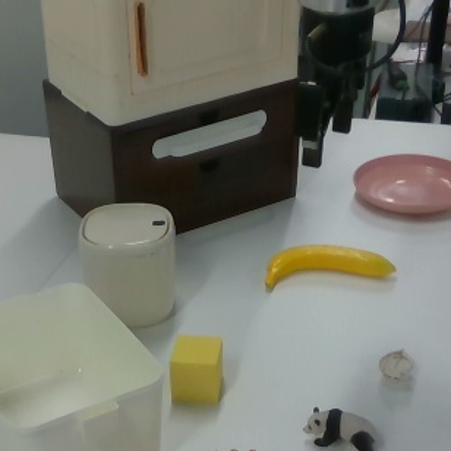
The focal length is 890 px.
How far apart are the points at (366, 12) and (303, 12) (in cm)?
6.4
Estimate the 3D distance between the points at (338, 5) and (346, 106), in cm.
16.8
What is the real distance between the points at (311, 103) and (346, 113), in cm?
12.6
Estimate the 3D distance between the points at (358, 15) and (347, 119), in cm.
15.3
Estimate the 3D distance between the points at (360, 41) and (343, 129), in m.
0.15
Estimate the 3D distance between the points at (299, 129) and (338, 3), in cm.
13.2
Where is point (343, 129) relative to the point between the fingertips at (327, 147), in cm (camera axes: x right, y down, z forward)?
2.5, -2.7, 2.5
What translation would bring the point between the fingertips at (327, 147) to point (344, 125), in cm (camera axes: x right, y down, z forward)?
2.5, -3.1, 2.1
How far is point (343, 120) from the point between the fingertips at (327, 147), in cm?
4.6
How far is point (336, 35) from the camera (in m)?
0.92
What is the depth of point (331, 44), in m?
0.93
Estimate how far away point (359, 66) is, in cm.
102.5
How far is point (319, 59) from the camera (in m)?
0.94
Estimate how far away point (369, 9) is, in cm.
93.2
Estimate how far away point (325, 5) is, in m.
0.90
